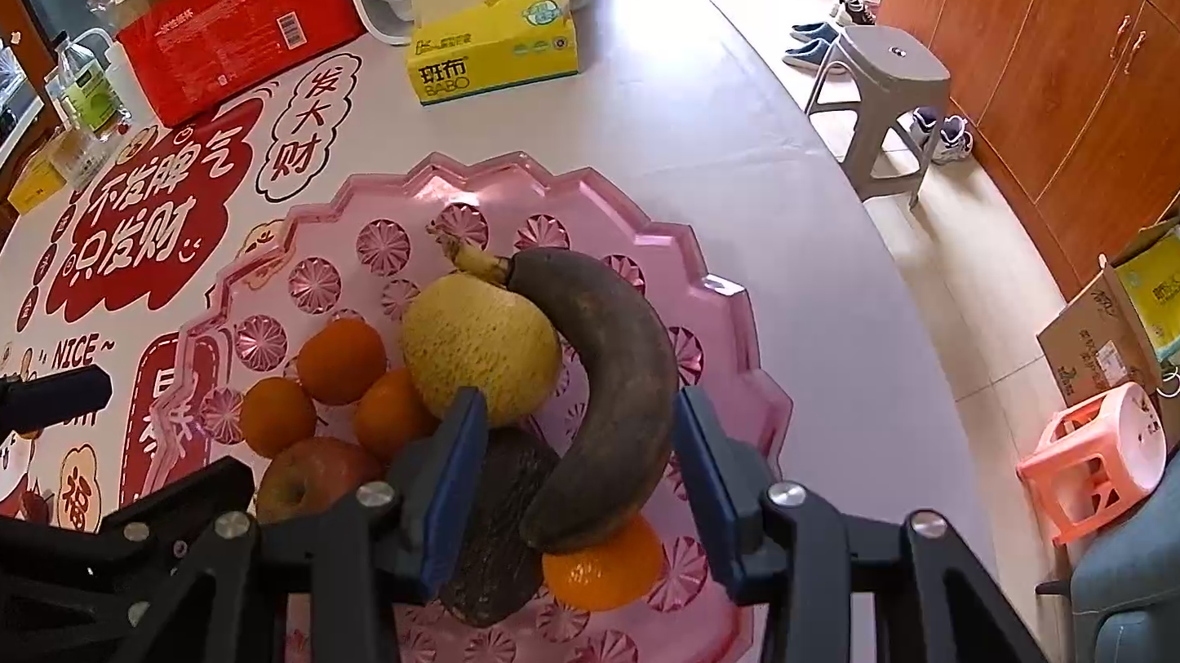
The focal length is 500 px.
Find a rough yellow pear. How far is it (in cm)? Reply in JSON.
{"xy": [482, 351], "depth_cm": 16.9}
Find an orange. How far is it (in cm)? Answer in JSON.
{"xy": [603, 563], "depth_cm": 13.6}
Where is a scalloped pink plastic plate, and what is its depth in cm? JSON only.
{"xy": [707, 335], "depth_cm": 18.8}
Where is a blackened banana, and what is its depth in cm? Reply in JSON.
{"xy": [609, 400], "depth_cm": 15.9}
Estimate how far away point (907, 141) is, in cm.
122.6
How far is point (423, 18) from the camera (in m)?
0.364
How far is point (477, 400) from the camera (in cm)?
11.4
